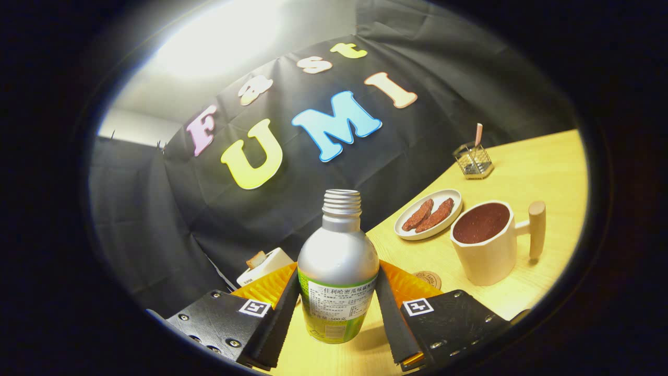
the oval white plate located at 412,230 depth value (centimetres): 38.8
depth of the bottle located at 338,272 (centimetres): 9.8
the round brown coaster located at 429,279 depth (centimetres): 19.8
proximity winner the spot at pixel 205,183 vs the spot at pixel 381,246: spot at pixel 381,246
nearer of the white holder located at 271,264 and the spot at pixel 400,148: white holder located at 271,264
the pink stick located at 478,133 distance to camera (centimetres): 34.7
